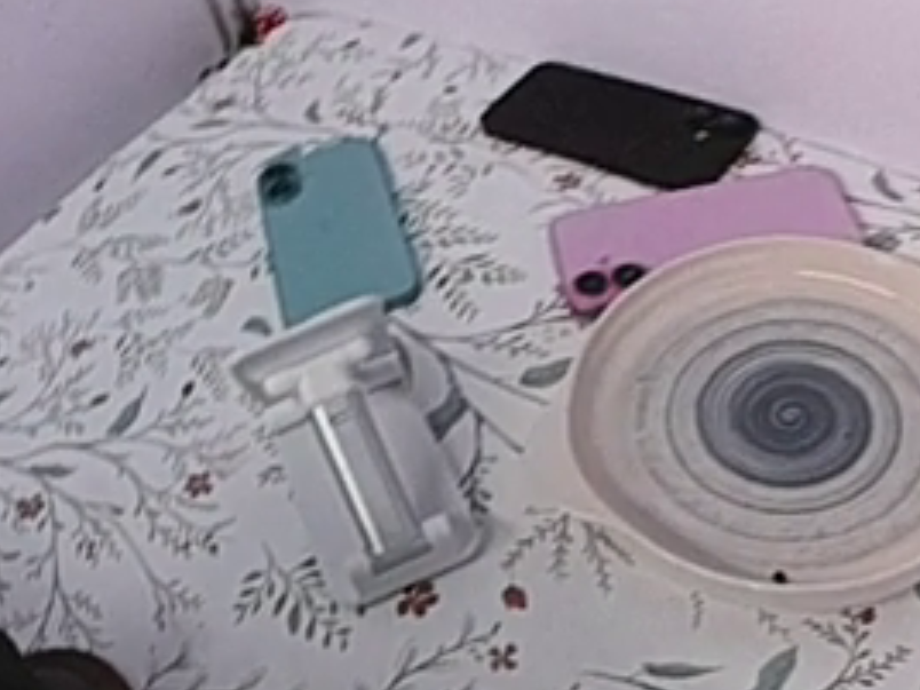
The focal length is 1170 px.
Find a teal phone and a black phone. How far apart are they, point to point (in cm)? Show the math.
Teal phone: pixel (334, 231), depth: about 60.4 cm
Black phone: pixel (671, 142), depth: about 58.3 cm
Offset across the image: about 18.2 cm
Depth offset = 60.4 - 58.3 = 2.1 cm
Total distance = sqrt(offset across the image^2 + depth offset^2) = sqrt(18.2^2 + 2.1^2) = 18.3 cm
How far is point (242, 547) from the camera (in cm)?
50.2
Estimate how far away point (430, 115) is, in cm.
65.9
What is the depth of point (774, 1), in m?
0.52
